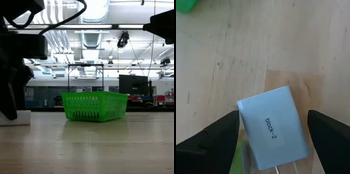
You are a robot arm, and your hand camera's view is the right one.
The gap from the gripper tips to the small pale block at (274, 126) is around 1.1 cm.
